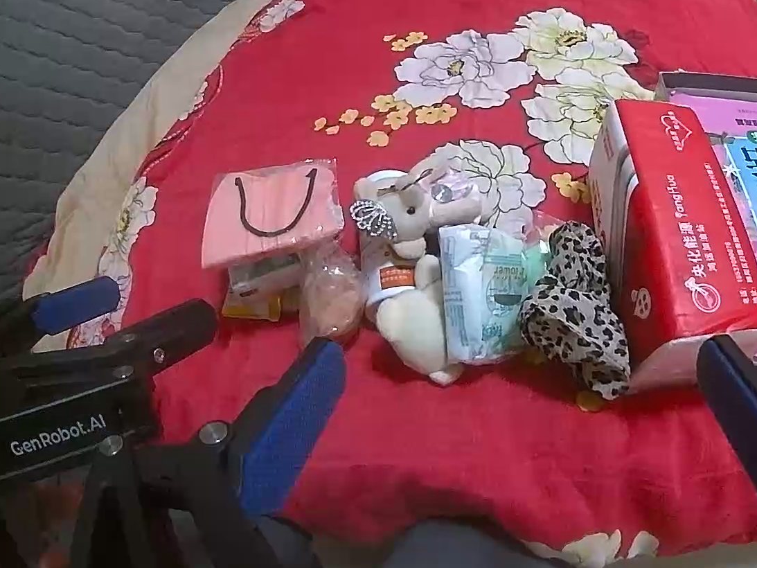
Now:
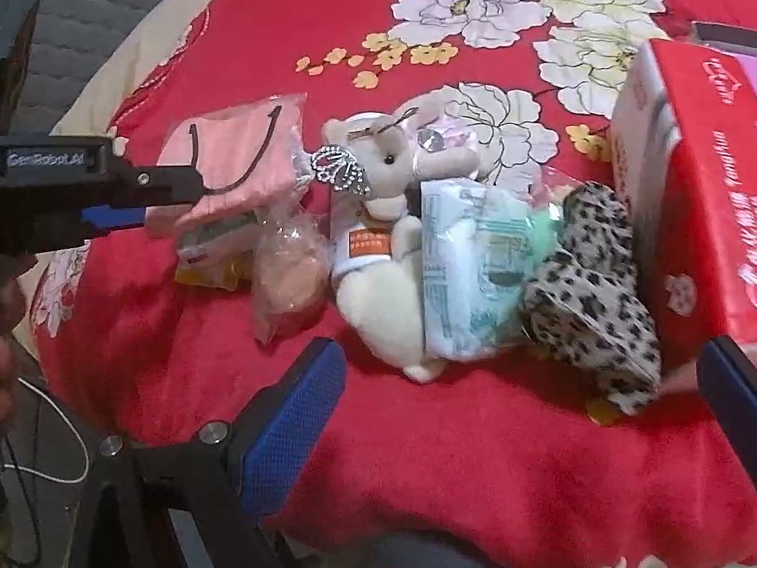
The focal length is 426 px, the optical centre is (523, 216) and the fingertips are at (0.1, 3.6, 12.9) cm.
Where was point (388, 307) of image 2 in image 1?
[417, 325]
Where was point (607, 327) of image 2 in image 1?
[586, 330]
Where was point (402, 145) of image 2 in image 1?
[420, 198]
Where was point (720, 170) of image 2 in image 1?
[671, 206]
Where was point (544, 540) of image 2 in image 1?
[547, 510]
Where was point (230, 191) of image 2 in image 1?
[281, 234]
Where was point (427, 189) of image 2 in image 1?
[444, 233]
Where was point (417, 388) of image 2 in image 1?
[441, 390]
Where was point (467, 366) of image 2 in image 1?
[481, 369]
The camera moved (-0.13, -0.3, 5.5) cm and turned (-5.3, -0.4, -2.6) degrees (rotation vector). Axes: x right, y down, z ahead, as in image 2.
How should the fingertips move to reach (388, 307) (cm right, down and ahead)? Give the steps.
Match in image 1: (417, 325)
Lens distortion: small
With the camera's turn undone = (417, 325) rotated by (5.3, 0.4, 2.6) degrees = (418, 279)
Disparity in x = 418 - 388 = 30 px
Pixels from centre = 418 - 523 = -105 px
Depth = (focal length * move right - pixels from centre * move ahead) / disparity = (426 * (-0.13) - (-105) * 5.5) / 30 = (-55.38 - (-577.5)) / 30 = 522.12 / 30 = 17.4 cm
Right of the camera: about -5.8 cm
Down from the camera: about 3.9 cm
From the fingertips = (right, down, depth) - fingertips = (-5.8, 3.9, 17.4) - (0.1, 3.6, 12.9) = (-5.9, 0.3, 4.5) cm
Between the fingers? no
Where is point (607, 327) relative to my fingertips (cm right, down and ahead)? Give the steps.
Match in image 1: (586, 330)
Lens distortion: small
With the camera's turn undone = (586, 330) rotated by (5.3, 0.4, 2.6) degrees = (583, 292)
Disparity in y = 292 - 327 = -35 px
Pixels from centre = 292 - 216 = 76 px
Depth = (focal length * move down - pixels from centre * move ahead) / disparity = (426 * (-0.3) - 76 * 5.5) / (-35) = (-127.8 - 418) / (-35) = -545.8 / (-35) = 15.6 cm
Right of the camera: about 3.2 cm
Down from the camera: about 4.2 cm
From the fingertips = (right, down, depth) - fingertips = (3.2, 4.2, 15.6) - (0.1, 3.6, 12.9) = (3.1, 0.6, 2.7) cm
Between the fingers? no
